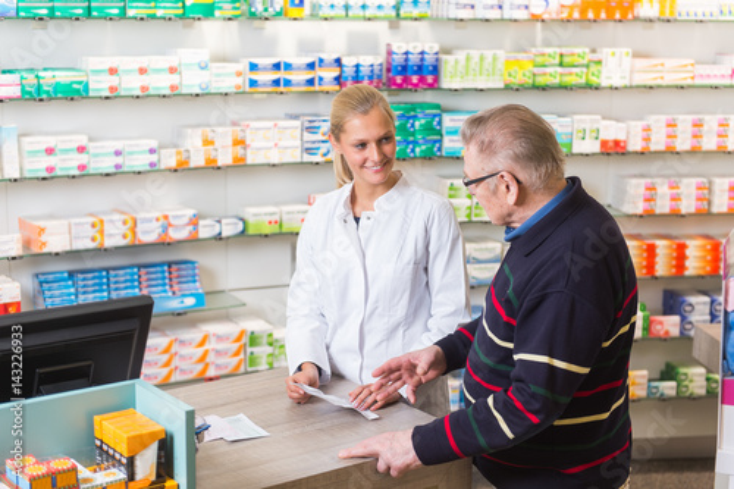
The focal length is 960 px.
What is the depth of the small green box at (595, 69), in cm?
512.1
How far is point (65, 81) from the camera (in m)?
4.207
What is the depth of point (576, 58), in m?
5.086
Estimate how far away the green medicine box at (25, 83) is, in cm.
415.2
